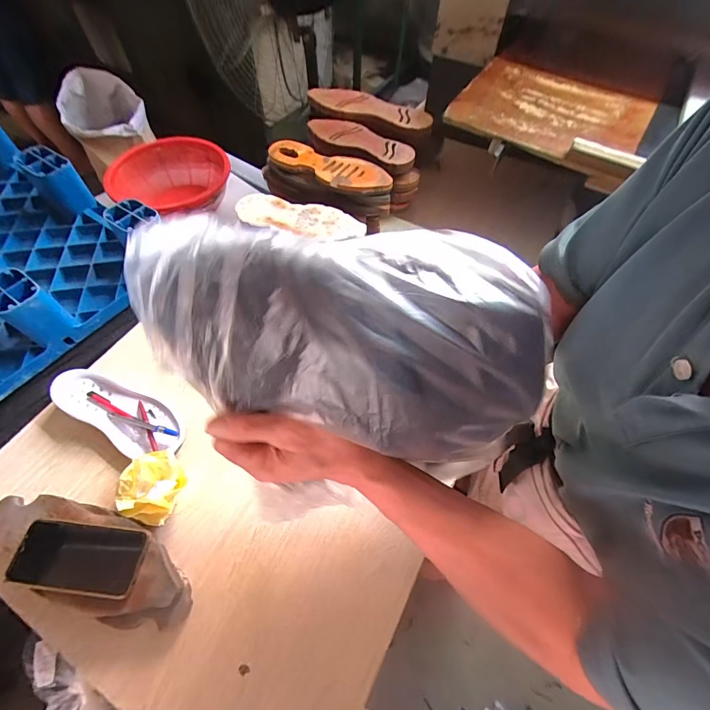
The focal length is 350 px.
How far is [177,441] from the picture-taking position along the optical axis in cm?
56.5

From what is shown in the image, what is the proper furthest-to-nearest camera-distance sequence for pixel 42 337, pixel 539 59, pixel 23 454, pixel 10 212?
pixel 539 59, pixel 10 212, pixel 42 337, pixel 23 454

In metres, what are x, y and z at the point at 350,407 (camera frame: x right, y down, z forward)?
(-0.003, 0.036, 0.240)

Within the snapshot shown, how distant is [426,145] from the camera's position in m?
0.89

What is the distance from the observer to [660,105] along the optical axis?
2.583 ft

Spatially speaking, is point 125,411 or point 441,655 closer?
point 125,411

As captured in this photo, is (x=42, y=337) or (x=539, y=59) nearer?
(x=42, y=337)

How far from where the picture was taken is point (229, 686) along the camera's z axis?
43.7 cm

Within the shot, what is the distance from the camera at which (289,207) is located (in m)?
0.72

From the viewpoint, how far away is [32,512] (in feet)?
1.61

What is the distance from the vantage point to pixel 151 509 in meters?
0.50

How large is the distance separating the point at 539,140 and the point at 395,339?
0.75 meters

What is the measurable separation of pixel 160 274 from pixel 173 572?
42.6 centimetres

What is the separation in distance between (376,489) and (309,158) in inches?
28.54

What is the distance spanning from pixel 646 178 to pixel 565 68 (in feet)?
4.00

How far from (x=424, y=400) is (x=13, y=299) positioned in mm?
787

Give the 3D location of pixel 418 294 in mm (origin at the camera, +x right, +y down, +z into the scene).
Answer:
(41, -39, 227)

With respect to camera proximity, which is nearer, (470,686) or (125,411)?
(125,411)

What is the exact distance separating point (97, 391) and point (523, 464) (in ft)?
2.27

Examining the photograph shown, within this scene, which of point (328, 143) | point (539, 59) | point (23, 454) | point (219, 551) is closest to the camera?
point (219, 551)

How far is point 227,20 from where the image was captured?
116.2cm

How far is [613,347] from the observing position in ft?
0.90

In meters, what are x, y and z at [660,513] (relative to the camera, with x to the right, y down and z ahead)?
(0.186, 0.097, 0.214)
